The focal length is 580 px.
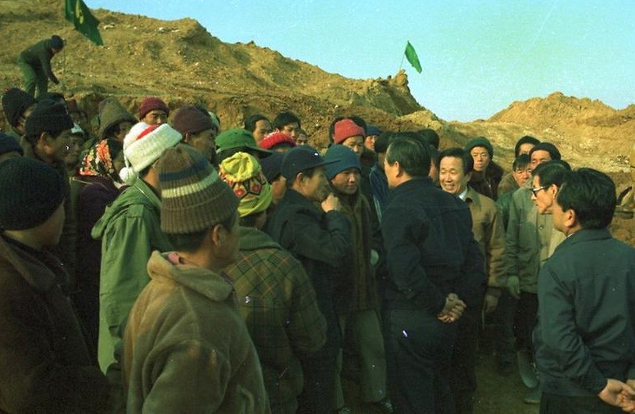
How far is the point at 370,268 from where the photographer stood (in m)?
4.48

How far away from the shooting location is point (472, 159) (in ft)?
18.7

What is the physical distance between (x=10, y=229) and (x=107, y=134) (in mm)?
3180

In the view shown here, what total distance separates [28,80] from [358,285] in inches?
435

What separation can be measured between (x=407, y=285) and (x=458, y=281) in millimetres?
471

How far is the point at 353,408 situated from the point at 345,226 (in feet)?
6.56

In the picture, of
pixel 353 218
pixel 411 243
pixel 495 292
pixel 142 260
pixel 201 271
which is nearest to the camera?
pixel 201 271

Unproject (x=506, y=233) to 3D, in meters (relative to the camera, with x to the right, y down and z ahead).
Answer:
(1.78, 0.25, 5.48)

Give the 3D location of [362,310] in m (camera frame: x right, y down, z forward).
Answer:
(0.35, 0.81, 4.53)

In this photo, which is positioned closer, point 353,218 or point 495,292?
point 353,218

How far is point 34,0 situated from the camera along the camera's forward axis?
25.8m

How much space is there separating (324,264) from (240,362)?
172cm

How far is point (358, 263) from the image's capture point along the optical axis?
14.4 feet

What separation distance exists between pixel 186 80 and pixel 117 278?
59.7ft

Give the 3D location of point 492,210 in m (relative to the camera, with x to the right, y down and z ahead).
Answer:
(1.54, 0.03, 5.13)

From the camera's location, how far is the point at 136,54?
2208 centimetres

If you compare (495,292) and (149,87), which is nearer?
(495,292)

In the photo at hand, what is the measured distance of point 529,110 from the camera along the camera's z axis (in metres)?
34.7

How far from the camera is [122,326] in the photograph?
8.79 ft

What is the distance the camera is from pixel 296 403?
291 cm

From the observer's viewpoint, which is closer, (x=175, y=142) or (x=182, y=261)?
(x=182, y=261)

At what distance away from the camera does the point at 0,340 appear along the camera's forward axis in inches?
73.7

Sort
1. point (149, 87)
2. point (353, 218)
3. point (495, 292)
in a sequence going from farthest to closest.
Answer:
1. point (149, 87)
2. point (495, 292)
3. point (353, 218)
